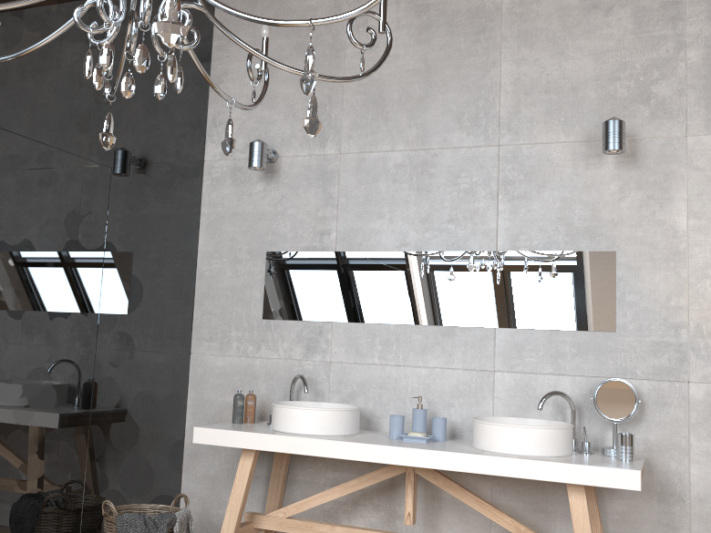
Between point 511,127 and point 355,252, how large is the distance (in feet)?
3.40

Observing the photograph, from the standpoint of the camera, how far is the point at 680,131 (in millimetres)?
3811

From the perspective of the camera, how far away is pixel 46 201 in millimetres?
3498

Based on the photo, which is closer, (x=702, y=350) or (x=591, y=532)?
(x=591, y=532)

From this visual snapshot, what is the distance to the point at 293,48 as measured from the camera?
4.59m

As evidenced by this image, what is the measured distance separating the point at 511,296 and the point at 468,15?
4.92ft

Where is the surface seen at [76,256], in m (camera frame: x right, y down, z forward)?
(-1.29, -0.05, 3.69)

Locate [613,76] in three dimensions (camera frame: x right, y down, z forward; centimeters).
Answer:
(125, -92, 394)

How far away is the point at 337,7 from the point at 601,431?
264cm

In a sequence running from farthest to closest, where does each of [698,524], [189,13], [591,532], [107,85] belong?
1. [698,524]
2. [591,532]
3. [107,85]
4. [189,13]

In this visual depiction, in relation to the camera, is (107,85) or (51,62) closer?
(107,85)

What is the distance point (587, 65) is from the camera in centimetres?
399

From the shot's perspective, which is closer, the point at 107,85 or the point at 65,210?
the point at 107,85

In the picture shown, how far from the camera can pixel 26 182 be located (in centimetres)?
339

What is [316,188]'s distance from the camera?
444cm

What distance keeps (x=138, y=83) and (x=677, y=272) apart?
2791mm

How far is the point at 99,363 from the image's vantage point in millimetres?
3856

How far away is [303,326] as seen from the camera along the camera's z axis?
172 inches

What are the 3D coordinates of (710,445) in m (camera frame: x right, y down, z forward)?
(1.55, 0.78, 3.63)

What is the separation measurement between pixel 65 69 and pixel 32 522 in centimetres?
200

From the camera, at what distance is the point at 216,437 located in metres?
3.85

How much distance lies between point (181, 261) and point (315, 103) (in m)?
2.39

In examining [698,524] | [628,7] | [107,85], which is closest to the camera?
[107,85]
